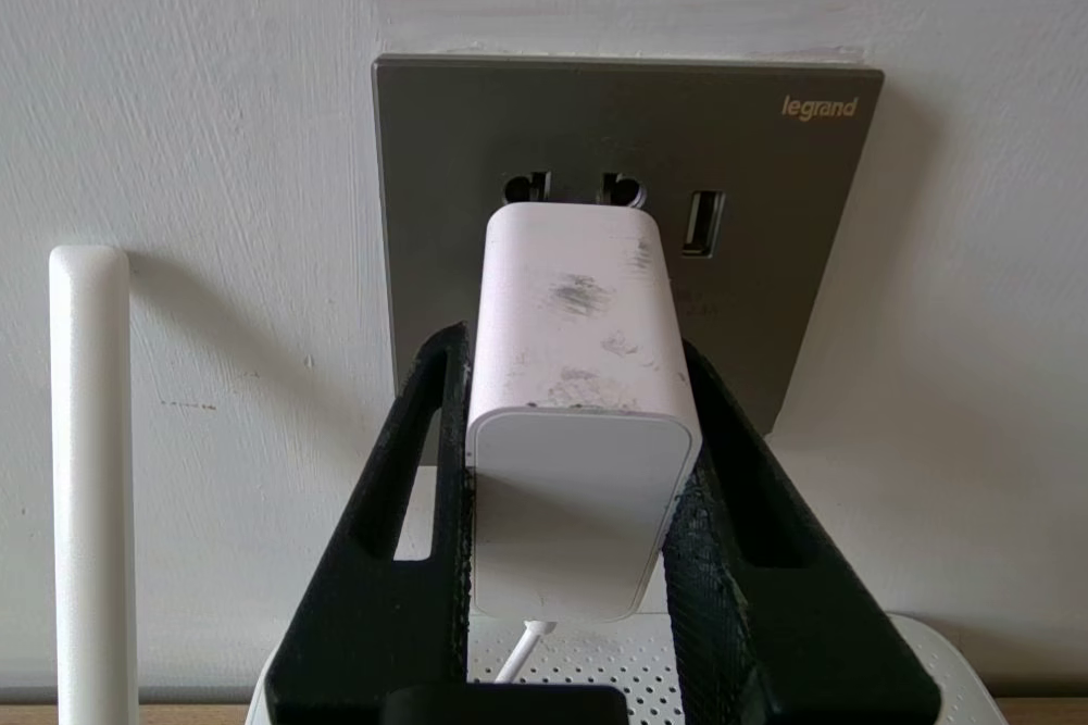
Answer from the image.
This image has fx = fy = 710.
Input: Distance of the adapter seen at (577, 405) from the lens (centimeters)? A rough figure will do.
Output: Roughly 9 cm.
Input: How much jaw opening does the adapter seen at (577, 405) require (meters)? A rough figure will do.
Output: Roughly 0.03 m.
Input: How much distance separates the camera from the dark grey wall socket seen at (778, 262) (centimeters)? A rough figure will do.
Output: Roughly 14 cm.
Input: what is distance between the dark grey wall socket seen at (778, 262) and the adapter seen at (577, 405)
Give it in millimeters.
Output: Roughly 72 mm.
